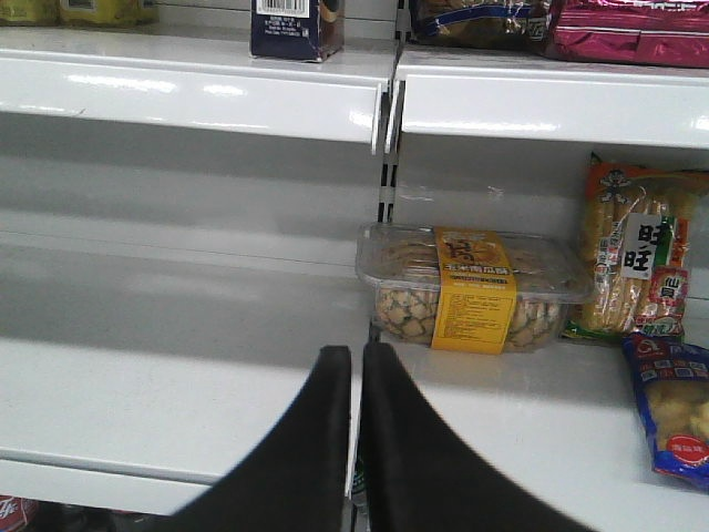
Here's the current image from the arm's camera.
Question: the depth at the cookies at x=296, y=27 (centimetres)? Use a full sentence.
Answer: Looking through the camera, the cookies at x=296, y=27 is about 31.8 cm away.

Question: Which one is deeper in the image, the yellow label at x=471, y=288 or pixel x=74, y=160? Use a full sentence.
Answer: Of pixel x=74, y=160 and the yellow label at x=471, y=288, the one farther from the camera is pixel x=74, y=160.

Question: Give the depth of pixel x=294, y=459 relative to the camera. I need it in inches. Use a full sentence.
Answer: The distance from the camera to pixel x=294, y=459 is 2.9 in.

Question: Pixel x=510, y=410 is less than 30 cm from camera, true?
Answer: No.

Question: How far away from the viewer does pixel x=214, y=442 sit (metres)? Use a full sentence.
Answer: From the lens, pixel x=214, y=442 is about 0.451 m away.

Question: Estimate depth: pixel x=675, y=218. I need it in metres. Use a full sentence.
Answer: Relative to the camera, pixel x=675, y=218 sits at a depth of 0.582 m.

